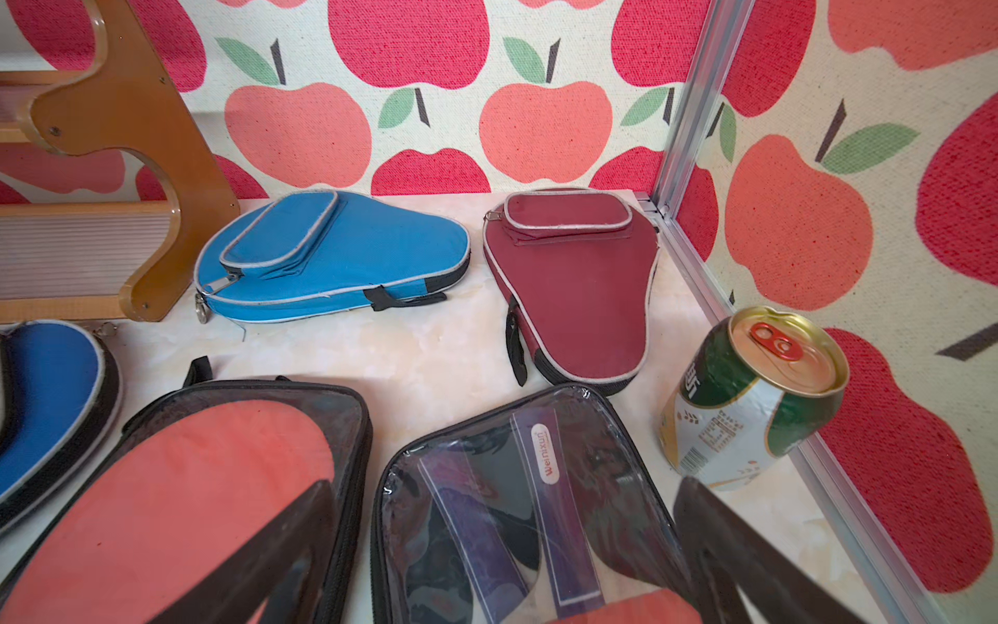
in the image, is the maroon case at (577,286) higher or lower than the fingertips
higher
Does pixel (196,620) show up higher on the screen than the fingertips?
no
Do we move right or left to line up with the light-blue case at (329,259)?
left
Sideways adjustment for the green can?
right: 127 mm
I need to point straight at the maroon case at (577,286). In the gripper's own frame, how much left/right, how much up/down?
right: 70 mm, then down: 47 mm
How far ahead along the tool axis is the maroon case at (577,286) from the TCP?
around 239 mm
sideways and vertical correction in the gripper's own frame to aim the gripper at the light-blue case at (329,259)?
left: 176 mm, then down: 32 mm
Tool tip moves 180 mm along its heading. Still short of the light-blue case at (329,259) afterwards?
yes
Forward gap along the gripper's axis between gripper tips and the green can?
around 74 mm
